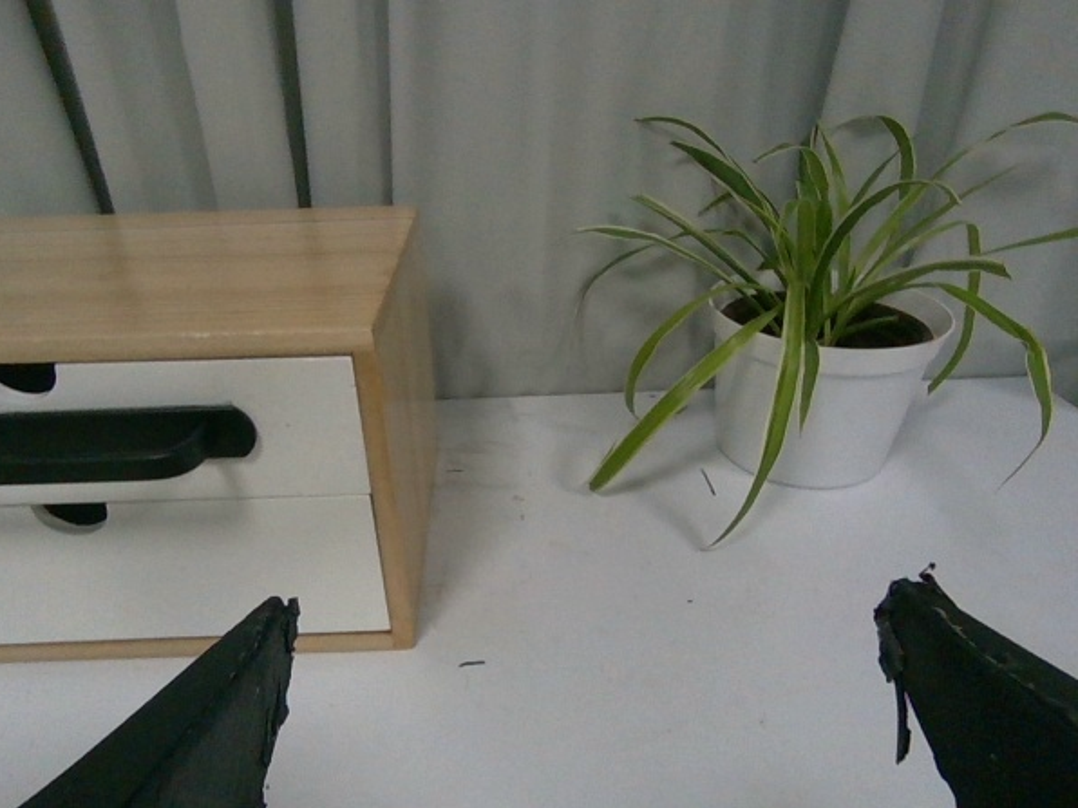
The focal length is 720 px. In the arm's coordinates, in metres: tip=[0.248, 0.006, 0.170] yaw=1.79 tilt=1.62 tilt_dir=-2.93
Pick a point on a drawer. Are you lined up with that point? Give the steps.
Drawer: pixel (6, 579)
Spot straight below the gripper: below the picture
Error right in the picture: about -0.290 m
Error up in the picture: about 0.241 m
Picture right, in the arm's axes = (cos(yaw), sin(yaw)) = (cos(1.79), sin(1.79)) = (-0.217, 0.976)
Picture up, in the arm's axes = (-sin(yaw), cos(yaw)) = (-0.976, -0.217)
Move = error right * picture right + error up * picture up = -0.290 * (-0.217, 0.976) + 0.241 * (-0.976, -0.217) = (-0.172, -0.335) m
New position = tip + move = (0.248, 0.006) + (-0.172, -0.335) = (0.076, -0.329) m
Length of the move = sqrt((-0.172)^2 + (-0.335)^2) = 0.377 m
Lined up (within 0.02 m)? 0.377 >= 0.02, so no
